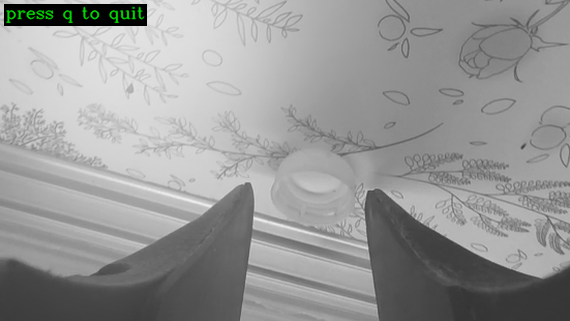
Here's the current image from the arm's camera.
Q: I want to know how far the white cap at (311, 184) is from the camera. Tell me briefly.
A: The white cap at (311, 184) has a depth from the camera of 16 centimetres.
